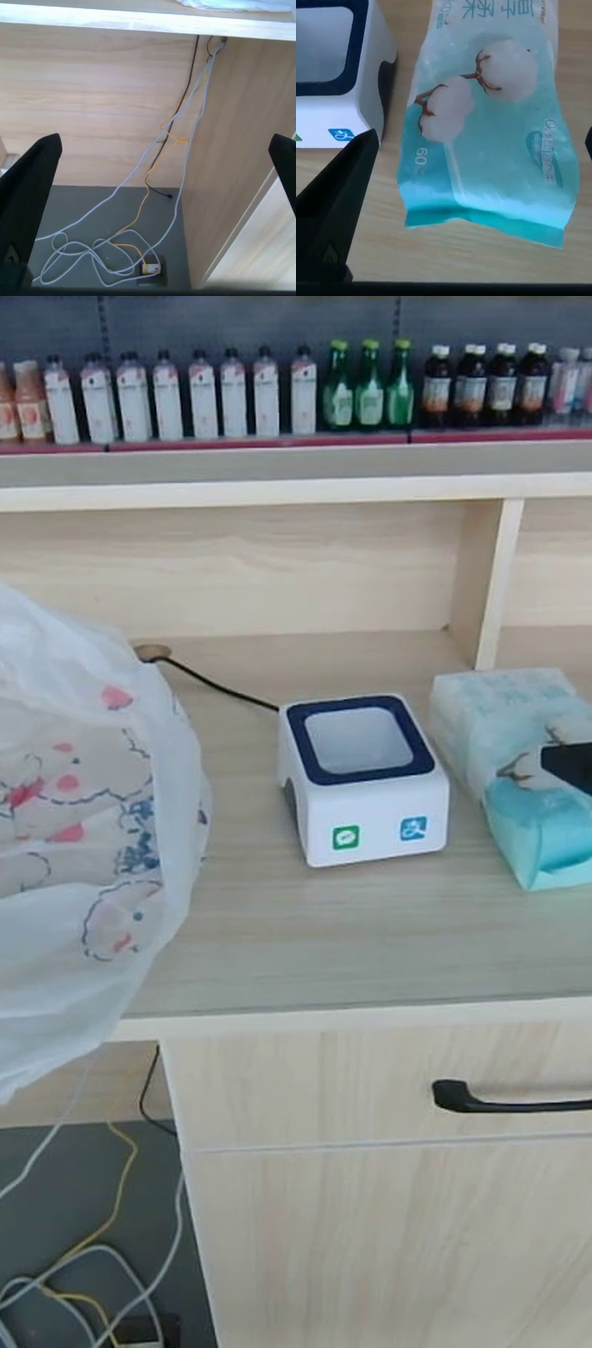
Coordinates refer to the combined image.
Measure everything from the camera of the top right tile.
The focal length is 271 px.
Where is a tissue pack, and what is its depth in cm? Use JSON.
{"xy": [489, 185], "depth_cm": 15.4}
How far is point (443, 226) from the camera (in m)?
0.203
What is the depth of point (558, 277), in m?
0.184
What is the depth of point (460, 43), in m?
0.189
